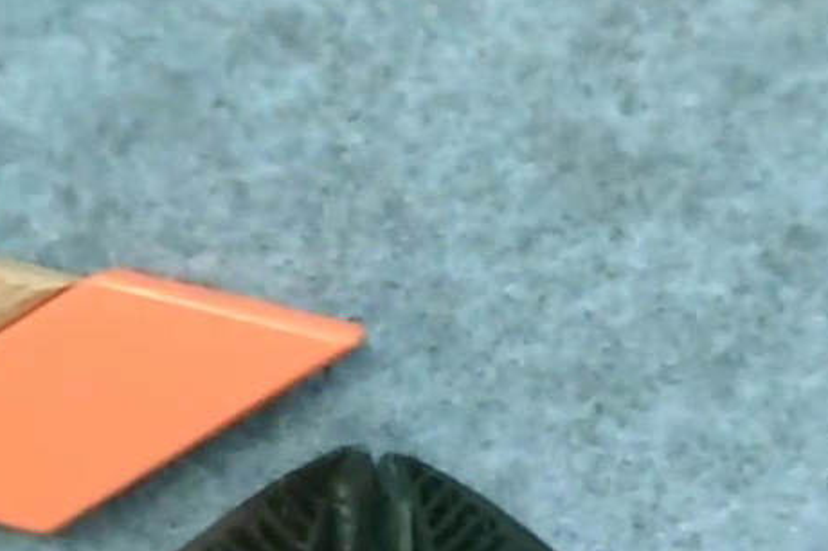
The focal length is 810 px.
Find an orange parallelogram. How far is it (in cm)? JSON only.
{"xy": [87, 380], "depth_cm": 10.2}
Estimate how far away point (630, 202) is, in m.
0.11
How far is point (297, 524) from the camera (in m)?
0.10
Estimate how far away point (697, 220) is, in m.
0.11
